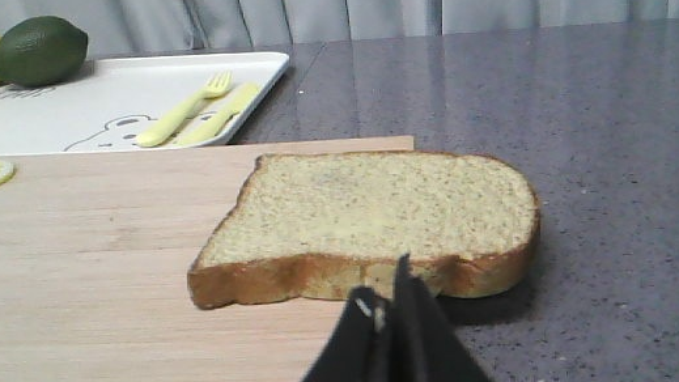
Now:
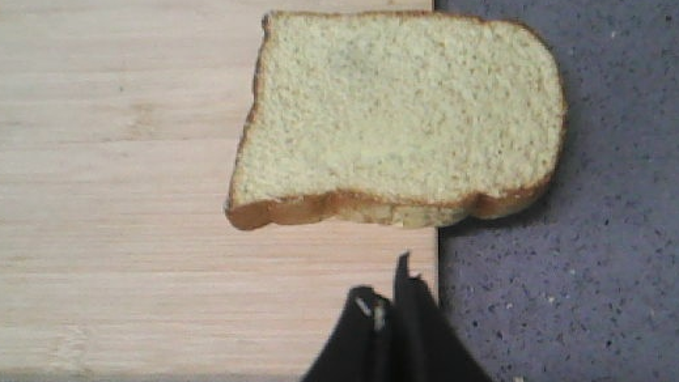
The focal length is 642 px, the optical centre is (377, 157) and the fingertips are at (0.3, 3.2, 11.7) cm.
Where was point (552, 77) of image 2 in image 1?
[523, 187]
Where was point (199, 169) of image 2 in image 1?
[169, 268]
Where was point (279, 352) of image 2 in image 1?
out of view
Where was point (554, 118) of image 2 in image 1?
[526, 211]
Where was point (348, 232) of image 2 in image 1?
[316, 308]
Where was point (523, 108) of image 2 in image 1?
[495, 204]
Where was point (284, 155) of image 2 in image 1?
[258, 234]
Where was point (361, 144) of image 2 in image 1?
[336, 225]
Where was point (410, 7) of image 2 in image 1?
[391, 149]
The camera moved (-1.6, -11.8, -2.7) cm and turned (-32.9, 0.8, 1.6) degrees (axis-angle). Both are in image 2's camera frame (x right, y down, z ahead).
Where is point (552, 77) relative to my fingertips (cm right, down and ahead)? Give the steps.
Match in image 1: (523, 187)
Lens distortion: small
Without the rotation = (523, 187) rotated by (32.9, -0.8, -1.6) degrees = (531, -221)
Parallax in y = -221 − 77 = -298 px
Pixels from centre = -221 − 157 = -378 px
Depth = (focal length × move down − pixels from centre × move ahead) ÷ parallax = (642 × (-11.8) − (-378) × (-2.7)) ÷ (-298) = (-7575.6 − 1020.6) ÷ (-298) = -8596.2 ÷ (-298) = 28.8 cm
Right of the camera = (x − centre x) × depth ÷ focal length = (552 − 377) × 28.8 ÷ 642 = 7.9 cm
Down from the camera = (y − centre y) × depth ÷ focal length = (77 − 157) × 28.8 ÷ 642 = -3.6 cm
Offset = (right, down, depth) − fingertips = (7.9, -3.6, 28.8) − (0.3, 3.2, 11.7) = (7.6, -6.8, 17.1) cm
Between the fingers? no
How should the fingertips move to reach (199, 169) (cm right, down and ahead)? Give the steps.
Match in image 1: (169, 268)
Lens distortion: small
Without the rotation = (169, 268) rotated by (32.9, -0.8, -1.6) degrees = (142, -110)
Parallax in y = -110 − 169 = -279 px
Pixels from centre = -110 − 157 = -267 px
Depth = (focal length × move down − pixels from centre × move ahead) ÷ parallax = (642 × (-11.8) − (-267) × (-2.7)) ÷ (-279) = (-7575.6 − 720.9) ÷ (-279) = -8296.5 ÷ (-279) = 29.7 cm
Right of the camera = (x − centre x) × depth ÷ focal length = (199 − 377) × 29.7 ÷ 642 = -8.2 cm
Down from the camera = (y − centre y) × depth ÷ focal length = (169 − 157) × 29.7 ÷ 642 = 0.6 cm
Offset = (right, down, depth) − fingertips = (-8.2, 0.6, 29.7) − (0.3, 3.2, 11.7) = (-8.5, -2.6, 18.0) cm
Between the fingers? no
